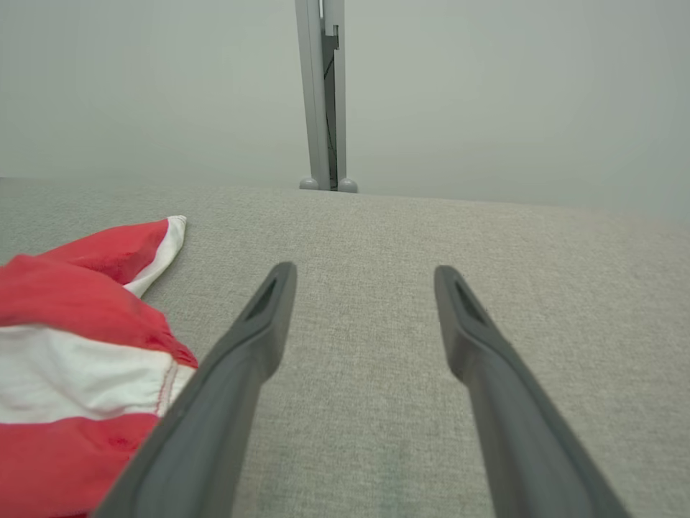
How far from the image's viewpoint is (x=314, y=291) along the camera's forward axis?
0.817ft

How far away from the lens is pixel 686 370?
0.187 m

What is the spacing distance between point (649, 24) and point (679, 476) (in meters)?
0.614

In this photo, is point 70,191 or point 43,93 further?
point 43,93

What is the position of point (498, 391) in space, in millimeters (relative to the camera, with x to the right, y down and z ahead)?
(31, 27, 68)

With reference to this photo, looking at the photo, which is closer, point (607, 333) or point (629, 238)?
point (607, 333)

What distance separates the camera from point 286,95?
0.613m

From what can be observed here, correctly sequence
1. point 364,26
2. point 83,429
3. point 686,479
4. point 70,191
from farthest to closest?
point 364,26 > point 70,191 > point 686,479 > point 83,429

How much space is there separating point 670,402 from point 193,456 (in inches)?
9.21

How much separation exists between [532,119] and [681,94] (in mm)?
228

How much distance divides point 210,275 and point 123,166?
63.1 centimetres

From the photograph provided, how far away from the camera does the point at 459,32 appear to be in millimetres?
515

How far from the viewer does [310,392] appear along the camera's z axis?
187 mm

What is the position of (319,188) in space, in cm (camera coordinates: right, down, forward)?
(-5.1, -14.2, 70.9)

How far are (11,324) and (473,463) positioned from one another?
19.5cm

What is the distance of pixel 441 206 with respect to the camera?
0.369 meters

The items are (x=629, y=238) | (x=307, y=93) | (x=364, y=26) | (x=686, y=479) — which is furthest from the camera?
(x=307, y=93)

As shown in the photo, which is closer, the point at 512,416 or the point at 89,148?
the point at 512,416

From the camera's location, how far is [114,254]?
23.9 cm

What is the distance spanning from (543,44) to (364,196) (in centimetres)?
39.8

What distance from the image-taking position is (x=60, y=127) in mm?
716

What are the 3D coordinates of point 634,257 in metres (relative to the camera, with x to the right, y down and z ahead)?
(0.244, -0.001, 0.278)

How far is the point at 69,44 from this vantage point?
2.025ft
